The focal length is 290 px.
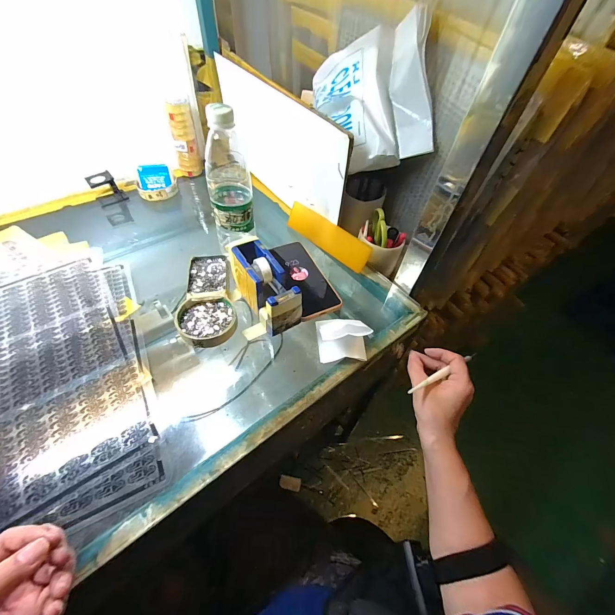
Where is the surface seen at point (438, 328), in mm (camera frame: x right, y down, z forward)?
(392, 62, 859)

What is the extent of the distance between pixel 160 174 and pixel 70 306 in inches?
13.32

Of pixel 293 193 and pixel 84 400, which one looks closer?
pixel 84 400

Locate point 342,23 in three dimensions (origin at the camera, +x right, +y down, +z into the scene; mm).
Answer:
(61, -491, 496)

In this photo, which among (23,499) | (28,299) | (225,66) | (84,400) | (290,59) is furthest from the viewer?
(290,59)

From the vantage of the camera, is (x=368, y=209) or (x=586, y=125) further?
(x=368, y=209)

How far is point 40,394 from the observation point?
331 millimetres

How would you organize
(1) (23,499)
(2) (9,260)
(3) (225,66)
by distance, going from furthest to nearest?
(3) (225,66) > (2) (9,260) > (1) (23,499)

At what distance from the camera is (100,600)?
386 millimetres

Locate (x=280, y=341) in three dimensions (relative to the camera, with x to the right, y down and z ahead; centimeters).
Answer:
(-5.6, 7.0, 59.9)

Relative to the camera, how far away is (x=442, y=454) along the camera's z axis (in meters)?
0.34

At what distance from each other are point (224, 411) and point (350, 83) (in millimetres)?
577

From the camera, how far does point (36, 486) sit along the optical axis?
0.914ft

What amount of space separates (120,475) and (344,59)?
626 mm

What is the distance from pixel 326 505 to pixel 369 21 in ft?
3.96

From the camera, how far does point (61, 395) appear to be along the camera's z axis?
12.96 inches

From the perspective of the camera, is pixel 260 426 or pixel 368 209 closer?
pixel 260 426

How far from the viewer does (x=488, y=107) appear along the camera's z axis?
28.4cm

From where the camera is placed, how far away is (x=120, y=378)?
13.56 inches

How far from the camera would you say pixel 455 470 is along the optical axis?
32.9cm

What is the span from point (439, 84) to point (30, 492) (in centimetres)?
66.4

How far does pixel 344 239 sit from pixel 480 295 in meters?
0.65

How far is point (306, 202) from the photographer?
55.7cm
